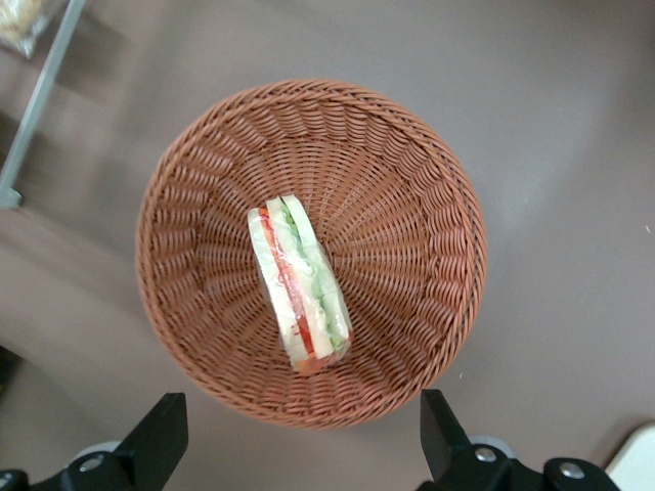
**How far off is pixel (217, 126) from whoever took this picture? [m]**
0.319m

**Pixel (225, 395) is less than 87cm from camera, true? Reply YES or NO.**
YES

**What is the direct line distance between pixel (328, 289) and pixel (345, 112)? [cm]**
15.0cm

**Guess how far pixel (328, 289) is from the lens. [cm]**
29.1cm

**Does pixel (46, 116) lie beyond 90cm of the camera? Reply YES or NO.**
NO

